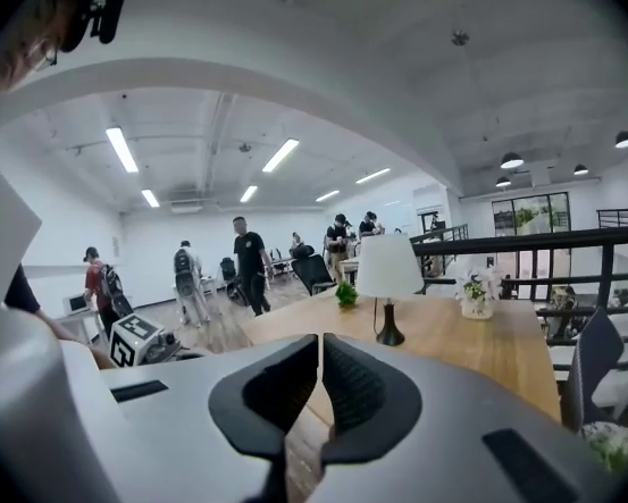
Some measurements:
**Question:** Measured from the camera, is the spot at (x=307, y=95) farther than the spot at (x=353, y=112)?
**Answer:** no

**Question:** Which one's nearer, the spot at (x=167, y=203) or the spot at (x=182, y=126)?
**Answer:** the spot at (x=182, y=126)

**Question:** From this vantage point, how far off is the spot at (x=308, y=206)? Measure in feet. Roughly is fine.
**Answer:** approx. 21 feet

**Question:** camera to the spot at (x=299, y=215) distance pls
Measure in feet. Roughly is fine.
**Answer:** approx. 21 feet

**Question:** Range to the spot at (x=192, y=140)? Measure in feet. Roughly is fine.
**Answer:** approx. 9 feet

